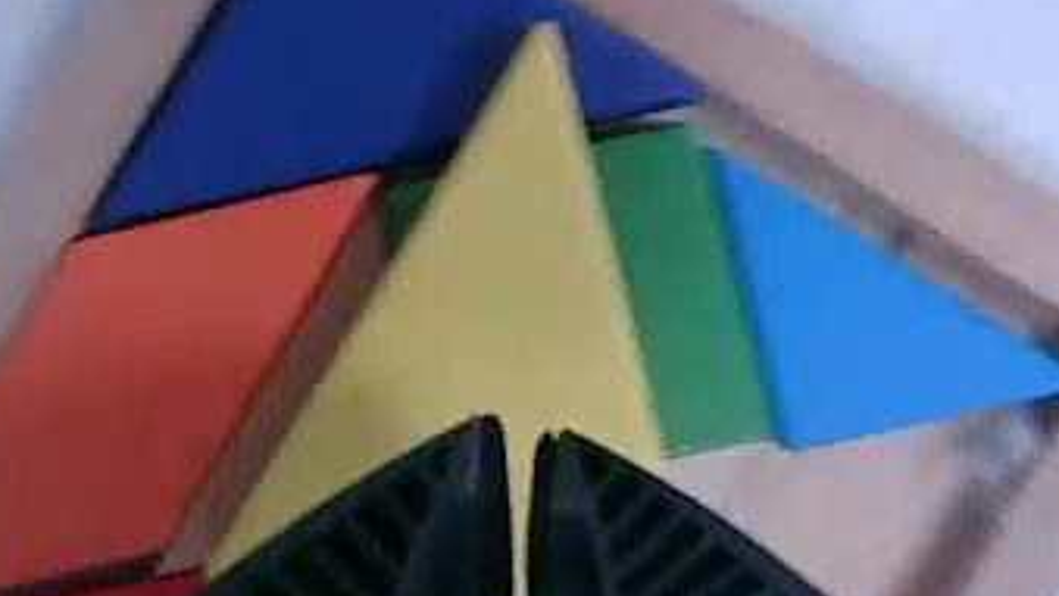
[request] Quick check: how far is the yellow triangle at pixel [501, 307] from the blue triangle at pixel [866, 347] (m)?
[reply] 0.043
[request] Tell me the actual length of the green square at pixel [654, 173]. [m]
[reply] 0.038
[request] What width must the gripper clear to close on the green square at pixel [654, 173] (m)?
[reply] 0.013
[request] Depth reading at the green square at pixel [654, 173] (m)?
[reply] 0.166
